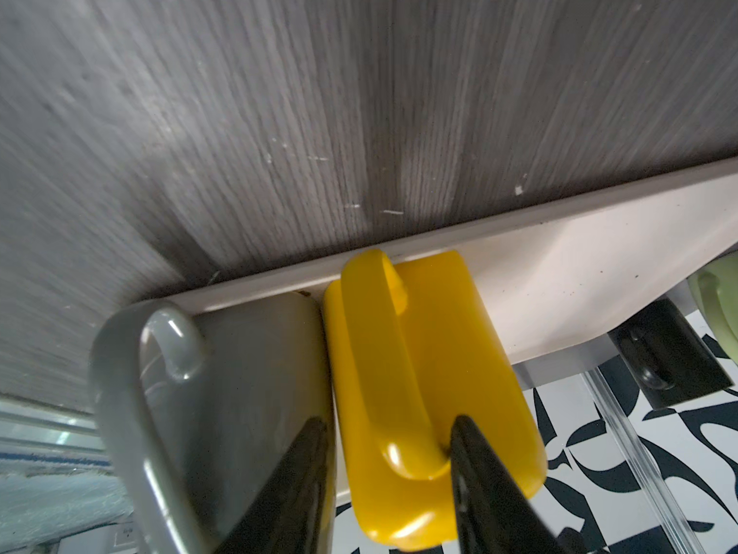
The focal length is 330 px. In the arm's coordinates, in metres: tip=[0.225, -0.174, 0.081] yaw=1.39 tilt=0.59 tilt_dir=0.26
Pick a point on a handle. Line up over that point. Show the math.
Handle: pixel (375, 295)
Spot straight below the gripper: (333, 231)
Offset right in the image ≈ 0.007 m
Offset up in the image ≈ 0.017 m, ignoring height (the point only appears below the landing spot because of the viewpoint)
Image right, in the arm's axes = (cos(yaw), sin(yaw)) = (cos(1.39), sin(1.39)) = (0.180, 0.984)
Image up, in the arm's axes = (-sin(yaw), cos(yaw)) = (-0.984, 0.180)
Move = offset right * image right + offset up * image up = 0.007 * (0.180, 0.984) + 0.017 * (-0.984, 0.180) = (-0.015, 0.010) m
Target = tip + move = (0.225, -0.174) + (-0.015, 0.010) = (0.210, -0.164) m
Length of the move = sqrt((-0.015)^2 + 0.010^2) = 0.018 m
Lined up to begin with (within 0.02 m)? 0.018 < 0.02, so yes
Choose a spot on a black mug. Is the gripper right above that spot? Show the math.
Black mug: pixel (672, 364)
Spot straight below the gripper: (333, 231)
Offset right in the image ≈ 0.328 m
Offset up in the image ≈ -0.251 m
Image right, in the arm's axes = (cos(yaw), sin(yaw)) = (cos(1.39), sin(1.39)) = (0.180, 0.984)
Image up, in the arm's axes = (-sin(yaw), cos(yaw)) = (-0.984, 0.180)
Move = offset right * image right + offset up * image up = 0.328 * (0.180, 0.984) + (-0.251) * (-0.984, 0.180) = (0.306, 0.278) m
Target = tip + move = (0.225, -0.174) + (0.306, 0.278) = (0.531, 0.104) m
Length of the move = sqrt(0.306^2 + 0.278^2) = 0.413 m
Lined up (within 0.02 m)? 0.413 >= 0.02, so no
